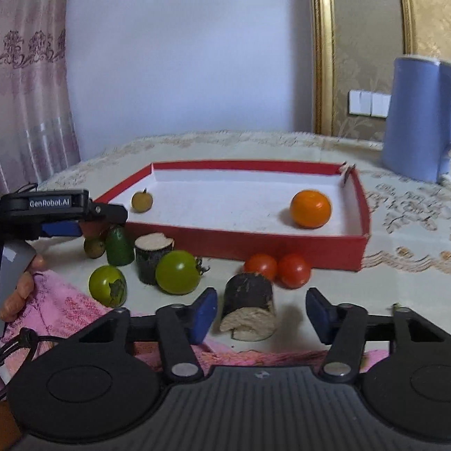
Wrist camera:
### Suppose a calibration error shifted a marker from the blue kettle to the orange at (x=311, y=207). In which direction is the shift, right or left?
left

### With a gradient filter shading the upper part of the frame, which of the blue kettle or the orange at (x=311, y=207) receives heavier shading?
the blue kettle

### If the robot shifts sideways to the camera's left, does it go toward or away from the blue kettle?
away from

